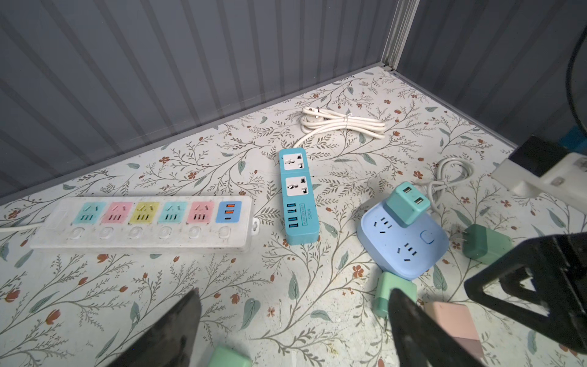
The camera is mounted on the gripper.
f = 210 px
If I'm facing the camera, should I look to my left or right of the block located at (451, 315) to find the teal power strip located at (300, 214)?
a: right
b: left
a: right
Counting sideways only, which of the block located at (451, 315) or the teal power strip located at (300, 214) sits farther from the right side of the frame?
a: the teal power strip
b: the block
a: the teal power strip
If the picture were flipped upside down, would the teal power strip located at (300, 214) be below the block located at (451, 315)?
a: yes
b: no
a: yes
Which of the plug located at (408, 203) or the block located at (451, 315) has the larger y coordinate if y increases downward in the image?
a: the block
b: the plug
a: the block
